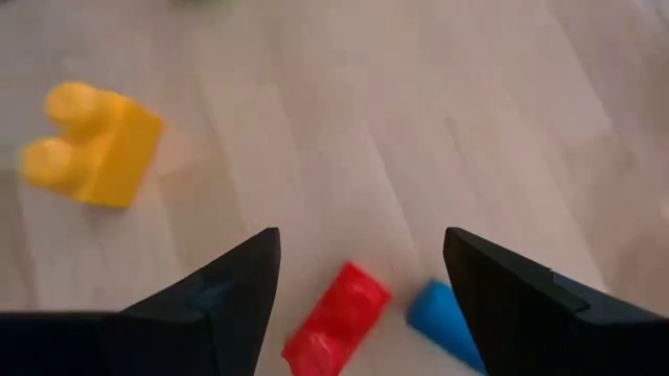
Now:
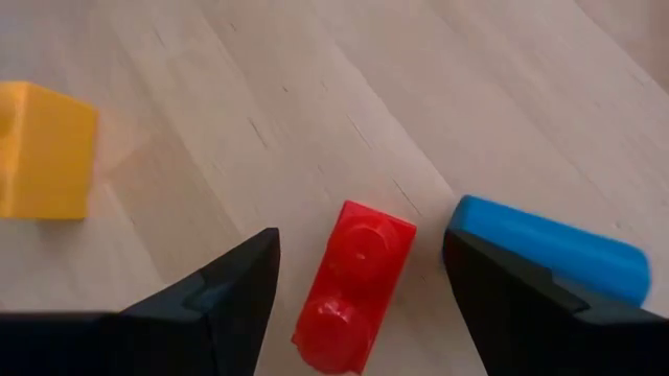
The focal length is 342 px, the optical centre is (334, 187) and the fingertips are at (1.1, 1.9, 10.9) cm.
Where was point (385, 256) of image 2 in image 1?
[365, 312]
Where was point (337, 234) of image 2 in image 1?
[333, 287]
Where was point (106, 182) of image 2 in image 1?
[155, 183]
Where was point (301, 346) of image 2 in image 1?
[291, 363]
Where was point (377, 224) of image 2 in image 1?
[365, 287]
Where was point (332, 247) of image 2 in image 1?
[328, 295]
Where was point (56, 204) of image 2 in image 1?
[116, 196]
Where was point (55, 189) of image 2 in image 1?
[119, 184]
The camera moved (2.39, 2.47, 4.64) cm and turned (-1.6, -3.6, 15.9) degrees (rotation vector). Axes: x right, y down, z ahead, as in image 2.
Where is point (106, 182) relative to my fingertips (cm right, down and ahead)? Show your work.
In image 1: (155, 183)
Lens distortion: small
With the camera's turn undone = (155, 183) rotated by (1.6, 3.6, -15.9) degrees = (186, 219)
Shift in x = 186 - 106 = 80 px
Pixels from centre = 186 - 334 = -148 px
Depth = (focal length * move right - pixels from centre * move ahead) / shift = (342 * 2.39 - (-148) * 4.64) / 80 = (817.38 - (-686.72)) / 80 = 1504.1 / 80 = 18.8 cm
Right of the camera ≈ -12.7 cm
Down from the camera ≈ -0.3 cm
Offset = (right, down, depth) - fingertips = (-12.7, -0.3, 18.8) - (1.1, 1.9, 10.9) = (-13.8, -2.2, 7.9) cm
Between the fingers? no
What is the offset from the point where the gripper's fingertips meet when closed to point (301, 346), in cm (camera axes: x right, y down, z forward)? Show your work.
In image 1: (291, 363)
Lens distortion: small
With the camera's turn undone = (291, 363) rotated by (1.6, 3.6, -15.9) degrees = (361, 353)
Shift in x = 361 - 301 = 60 px
Pixels from centre = 361 - 334 = 27 px
Depth = (focal length * move right - pixels from centre * move ahead) / shift = (342 * 2.39 - 27 * 4.64) / 60 = (817.38 - 125.28) / 60 = 692.1 / 60 = 11.5 cm
Right of the camera = (x - centre x) * depth / focal length = (301 - 334) * 11.5 / 342 = -1.1 cm
Down from the camera = (y - centre y) * depth / focal length = (346 - 187) * 11.5 / 342 = 5.3 cm
Offset = (right, down, depth) - fingertips = (-1.1, 5.3, 11.5) - (1.1, 1.9, 10.9) = (-2.2, 3.4, 0.6) cm
Between the fingers? no
